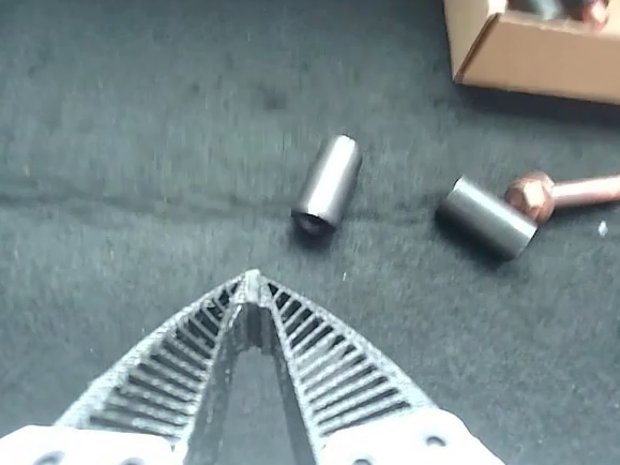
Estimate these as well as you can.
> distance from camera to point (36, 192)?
170mm
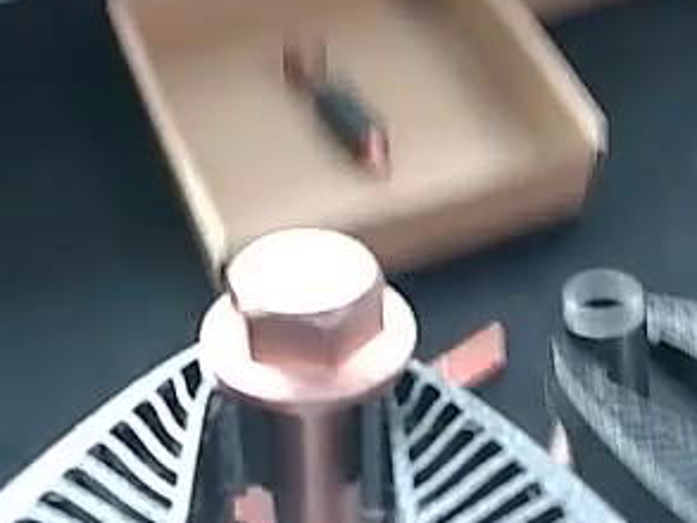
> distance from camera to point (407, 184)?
445mm
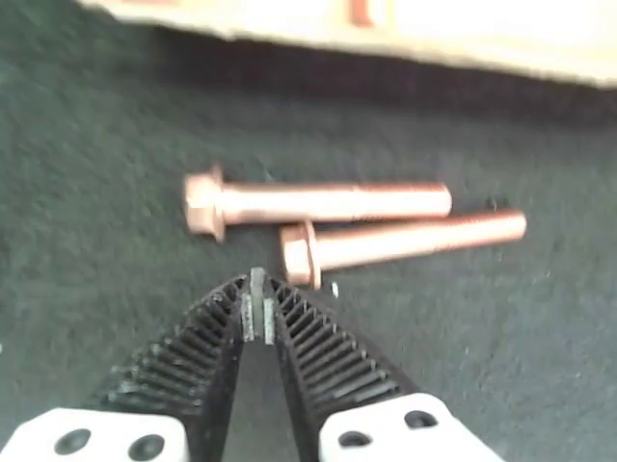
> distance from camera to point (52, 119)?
107mm
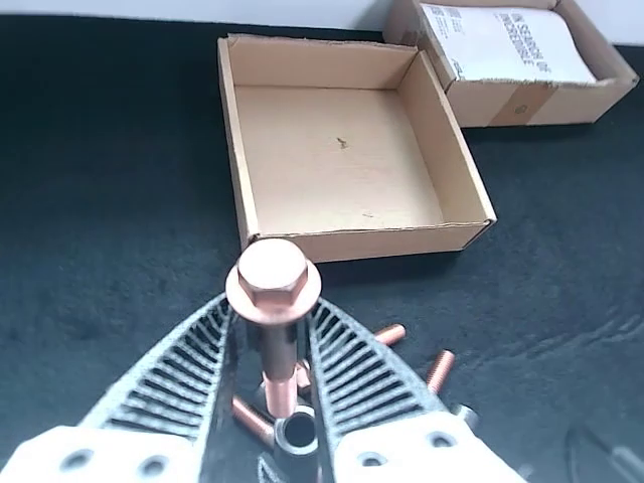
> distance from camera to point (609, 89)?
385mm
